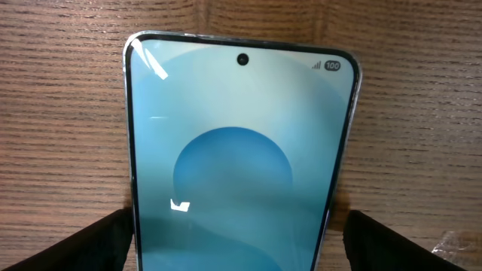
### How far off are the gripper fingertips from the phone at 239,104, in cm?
4.7 centimetres

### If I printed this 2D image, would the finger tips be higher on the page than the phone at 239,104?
no

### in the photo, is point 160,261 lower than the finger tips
yes

